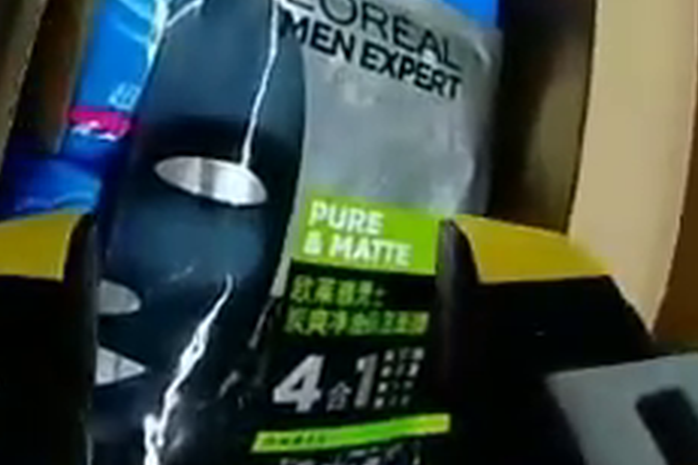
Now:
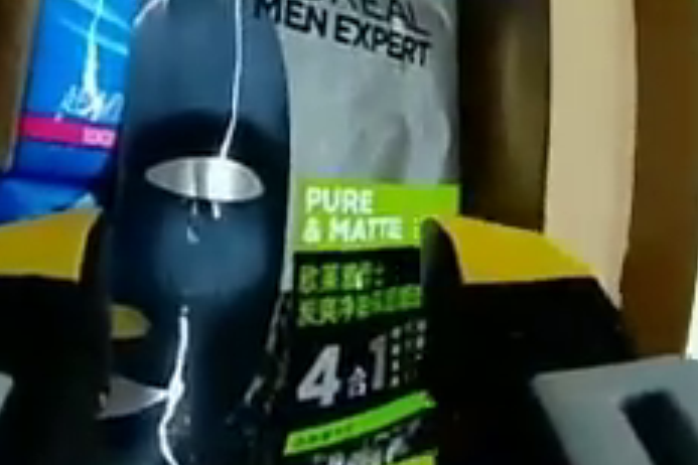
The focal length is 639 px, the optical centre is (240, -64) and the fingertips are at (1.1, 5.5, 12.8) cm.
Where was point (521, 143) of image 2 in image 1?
[551, 173]
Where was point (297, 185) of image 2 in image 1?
[303, 198]
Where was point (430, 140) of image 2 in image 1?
[451, 171]
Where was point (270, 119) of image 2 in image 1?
[285, 131]
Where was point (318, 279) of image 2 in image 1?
[312, 290]
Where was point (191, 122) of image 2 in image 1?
[206, 125]
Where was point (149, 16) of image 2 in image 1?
[179, 22]
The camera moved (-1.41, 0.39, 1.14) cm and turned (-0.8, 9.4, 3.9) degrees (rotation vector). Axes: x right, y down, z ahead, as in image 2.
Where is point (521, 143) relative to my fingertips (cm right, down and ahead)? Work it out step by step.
Match in image 1: (551, 173)
Lens distortion: too large to triangulate
Estimated depth ≈ 17.3 cm
Right of the camera ≈ 8.5 cm
Down from the camera ≈ 6.3 cm
From the fingertips = (right, down, depth) − fingertips = (8.5, 6.3, 17.3) − (1.1, 5.5, 12.8) = (7.4, 0.8, 4.5) cm
If I closed now, would that point be between the fingertips? no
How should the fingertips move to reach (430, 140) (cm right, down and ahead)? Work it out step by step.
Match in image 1: (451, 171)
Lens distortion: too large to triangulate
Estimated depth ≈ 17.7 cm
Right of the camera ≈ 5.6 cm
Down from the camera ≈ 6.1 cm
From the fingertips = (right, down, depth) − fingertips = (5.6, 6.1, 17.7) − (1.1, 5.5, 12.8) = (4.5, 0.6, 4.9) cm
If I closed now, would that point be between the fingertips? no
